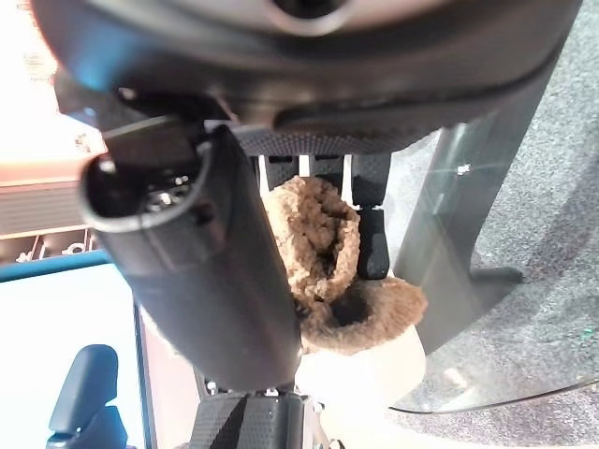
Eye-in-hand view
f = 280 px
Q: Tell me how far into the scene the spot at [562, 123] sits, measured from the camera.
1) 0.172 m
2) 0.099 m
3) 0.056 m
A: 1
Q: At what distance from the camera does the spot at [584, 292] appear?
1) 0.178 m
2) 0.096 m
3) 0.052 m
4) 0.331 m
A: 1
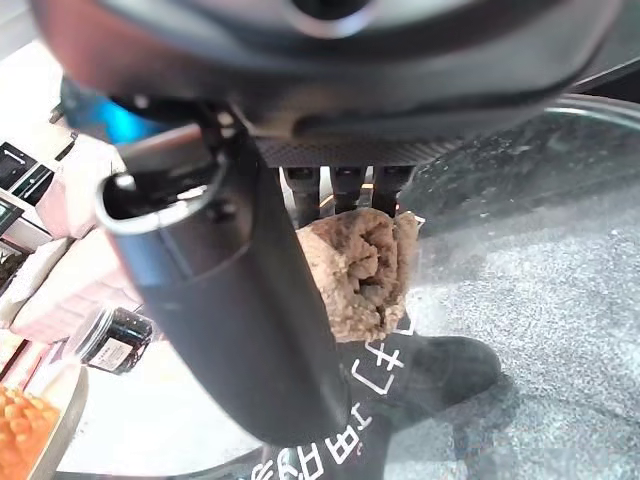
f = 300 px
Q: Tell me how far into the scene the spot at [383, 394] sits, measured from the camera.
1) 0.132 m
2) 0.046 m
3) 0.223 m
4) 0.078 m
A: 1
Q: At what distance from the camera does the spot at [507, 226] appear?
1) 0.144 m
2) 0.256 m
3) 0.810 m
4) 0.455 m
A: 1
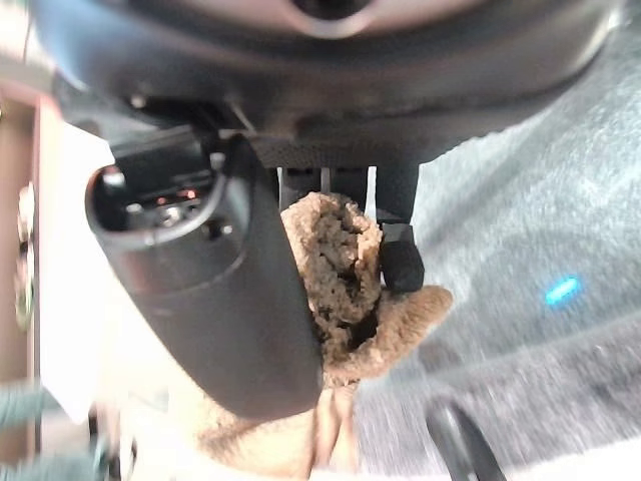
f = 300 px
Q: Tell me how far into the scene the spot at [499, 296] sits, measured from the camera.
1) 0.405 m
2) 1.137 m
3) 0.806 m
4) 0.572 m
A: 1
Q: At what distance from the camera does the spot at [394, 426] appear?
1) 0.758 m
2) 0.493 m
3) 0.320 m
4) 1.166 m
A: 2
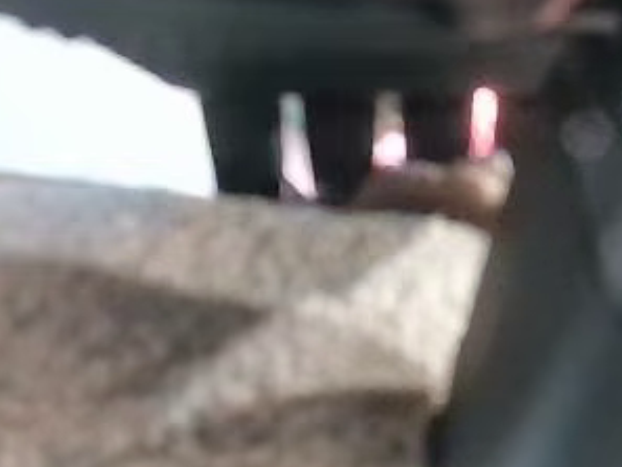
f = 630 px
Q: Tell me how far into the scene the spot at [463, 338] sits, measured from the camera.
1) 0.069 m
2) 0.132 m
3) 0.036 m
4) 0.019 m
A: 1
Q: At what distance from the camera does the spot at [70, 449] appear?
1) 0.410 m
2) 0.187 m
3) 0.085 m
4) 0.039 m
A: 3
